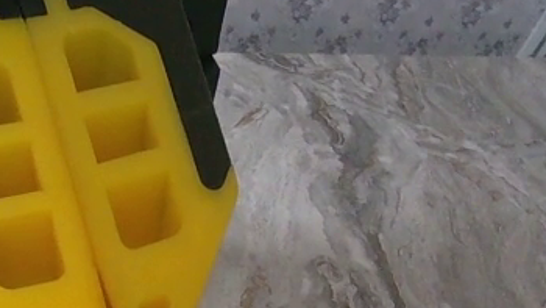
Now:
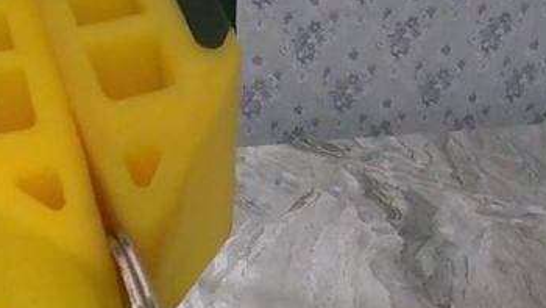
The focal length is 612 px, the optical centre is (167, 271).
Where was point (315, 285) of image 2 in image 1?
[254, 205]
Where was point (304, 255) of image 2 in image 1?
[247, 174]
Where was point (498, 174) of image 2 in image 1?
[441, 105]
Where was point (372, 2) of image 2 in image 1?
out of view
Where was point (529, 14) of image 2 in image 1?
out of view
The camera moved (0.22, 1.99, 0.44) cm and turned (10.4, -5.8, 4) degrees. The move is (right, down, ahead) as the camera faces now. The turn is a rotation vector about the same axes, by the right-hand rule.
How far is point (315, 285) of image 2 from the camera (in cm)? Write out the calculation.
Same point in image 1: (254, 205)
Lens distortion: small
Without the rotation = (254, 205) rotated by (-10.4, 5.8, -4) degrees = (317, 308)
Parallax in y = 308 − 285 = 23 px
Pixels from centre = 308 − 271 = 37 px
Depth = (focal length × move down − pixels from centre × move ahead) ÷ parallax = (612 × 1.99 − 37 × 0.44) ÷ 23 = (1217.88 − 16.28) ÷ 23 = 1201.6 ÷ 23 = 52.2 cm
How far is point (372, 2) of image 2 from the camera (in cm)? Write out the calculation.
Same point in image 1: out of view, so can't triangulate
Depth by eye ≈ 67.0 cm
